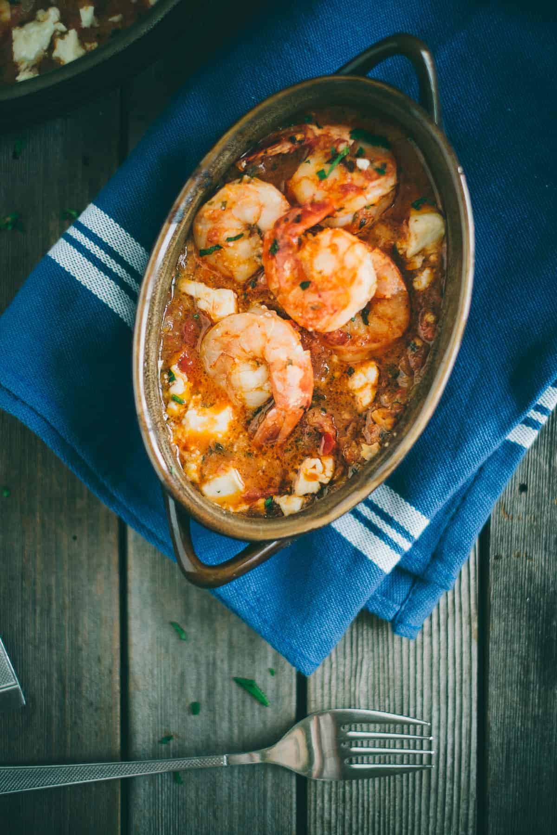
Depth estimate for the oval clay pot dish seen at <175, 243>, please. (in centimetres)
32.2 cm
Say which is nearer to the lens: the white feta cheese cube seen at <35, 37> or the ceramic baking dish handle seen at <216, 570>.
the ceramic baking dish handle
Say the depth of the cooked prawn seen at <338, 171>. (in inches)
12.3 in
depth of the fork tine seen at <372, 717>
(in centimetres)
37.2 cm
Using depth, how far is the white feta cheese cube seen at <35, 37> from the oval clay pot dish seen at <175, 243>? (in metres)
0.122 m
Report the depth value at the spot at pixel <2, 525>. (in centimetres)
39.6 cm
